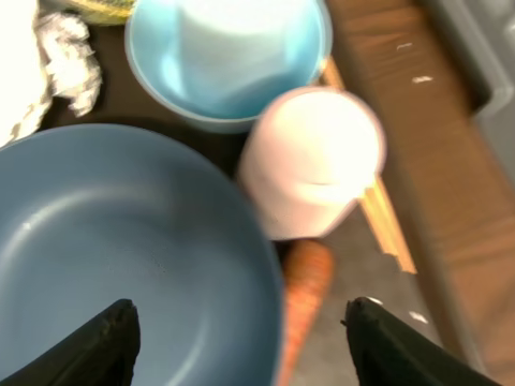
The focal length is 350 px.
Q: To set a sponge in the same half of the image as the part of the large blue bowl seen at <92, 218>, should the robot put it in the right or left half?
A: left
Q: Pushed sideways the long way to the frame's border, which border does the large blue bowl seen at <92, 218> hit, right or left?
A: right
